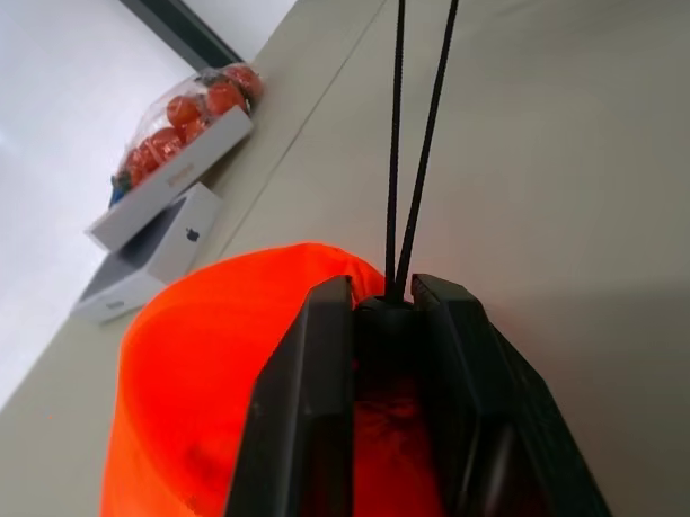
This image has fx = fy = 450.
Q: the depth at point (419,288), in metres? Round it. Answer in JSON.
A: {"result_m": 0.09}
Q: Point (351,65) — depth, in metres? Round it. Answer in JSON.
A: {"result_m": 0.34}
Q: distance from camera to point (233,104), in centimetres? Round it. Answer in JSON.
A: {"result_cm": 47}
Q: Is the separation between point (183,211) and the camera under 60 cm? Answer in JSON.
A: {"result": true}
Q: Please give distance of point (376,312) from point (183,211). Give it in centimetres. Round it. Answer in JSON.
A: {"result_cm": 31}
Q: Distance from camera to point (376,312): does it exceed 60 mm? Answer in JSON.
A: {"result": true}
